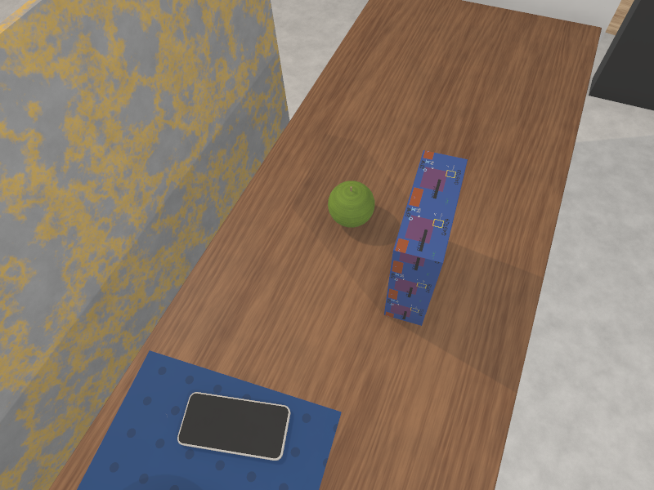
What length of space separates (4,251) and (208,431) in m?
0.51

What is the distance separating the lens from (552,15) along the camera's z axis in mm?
1059

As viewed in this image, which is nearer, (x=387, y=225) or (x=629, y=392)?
(x=387, y=225)

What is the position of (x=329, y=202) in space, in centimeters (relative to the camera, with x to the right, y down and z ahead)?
(0.3, -6.9, 76.5)

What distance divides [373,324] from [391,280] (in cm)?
12.3

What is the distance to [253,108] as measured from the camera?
1482 millimetres

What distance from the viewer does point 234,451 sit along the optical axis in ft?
2.01

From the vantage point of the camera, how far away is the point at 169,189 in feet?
3.97

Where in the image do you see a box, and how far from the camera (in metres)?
[423, 236], 0.548 metres

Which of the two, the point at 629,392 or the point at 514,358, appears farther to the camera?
the point at 629,392

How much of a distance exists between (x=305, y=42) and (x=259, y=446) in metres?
1.96

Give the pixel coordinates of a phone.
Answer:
[235,425]

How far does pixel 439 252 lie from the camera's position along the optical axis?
1.757 ft

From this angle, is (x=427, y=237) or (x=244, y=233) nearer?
(x=427, y=237)

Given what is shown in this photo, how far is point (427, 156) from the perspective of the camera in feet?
2.00

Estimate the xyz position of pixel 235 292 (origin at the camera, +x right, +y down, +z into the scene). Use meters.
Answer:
(-0.147, 0.077, 0.743)

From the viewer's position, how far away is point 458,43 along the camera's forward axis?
40.63 inches

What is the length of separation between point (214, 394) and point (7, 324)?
1.652 feet

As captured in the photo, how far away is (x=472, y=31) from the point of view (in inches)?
41.41
